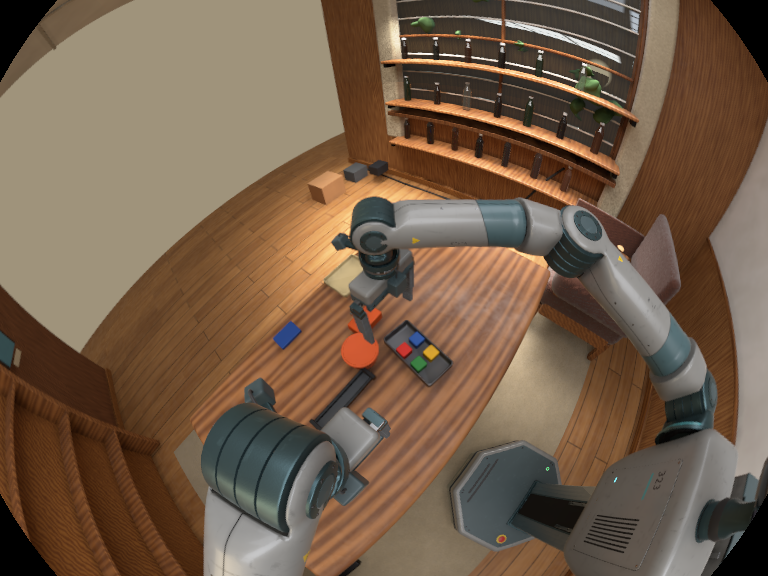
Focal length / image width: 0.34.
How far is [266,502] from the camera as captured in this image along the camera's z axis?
8.9 cm

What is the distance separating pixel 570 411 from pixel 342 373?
4.801 feet

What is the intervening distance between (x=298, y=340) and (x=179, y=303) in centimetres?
214.4

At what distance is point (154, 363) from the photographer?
1.668 meters

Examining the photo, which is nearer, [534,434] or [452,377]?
[452,377]

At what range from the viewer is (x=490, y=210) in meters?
0.345

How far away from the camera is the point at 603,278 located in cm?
31.2

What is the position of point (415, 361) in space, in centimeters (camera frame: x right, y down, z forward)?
(8.8, 20.6, 71.2)

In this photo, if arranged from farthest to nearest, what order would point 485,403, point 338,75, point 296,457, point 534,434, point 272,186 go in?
point 272,186 → point 338,75 → point 534,434 → point 485,403 → point 296,457

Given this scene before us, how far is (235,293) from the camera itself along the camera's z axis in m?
2.049

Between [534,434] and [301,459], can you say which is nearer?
[301,459]

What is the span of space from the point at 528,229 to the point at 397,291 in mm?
240

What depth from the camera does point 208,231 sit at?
2706 mm

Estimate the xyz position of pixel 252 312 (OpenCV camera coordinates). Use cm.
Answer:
(-104.9, 19.5, 191.0)

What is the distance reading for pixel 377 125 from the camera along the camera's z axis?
2.507 metres

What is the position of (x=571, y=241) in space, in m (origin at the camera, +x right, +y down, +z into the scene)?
(0.279, -0.069, 0.318)

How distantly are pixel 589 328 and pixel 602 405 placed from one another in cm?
58.4

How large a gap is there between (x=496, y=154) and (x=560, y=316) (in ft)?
4.763

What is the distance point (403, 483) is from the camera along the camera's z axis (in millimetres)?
539

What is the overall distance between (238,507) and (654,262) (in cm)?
180.9

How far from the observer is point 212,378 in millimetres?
1583

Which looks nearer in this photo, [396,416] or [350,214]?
[396,416]

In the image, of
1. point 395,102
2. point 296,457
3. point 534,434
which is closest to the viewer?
point 296,457
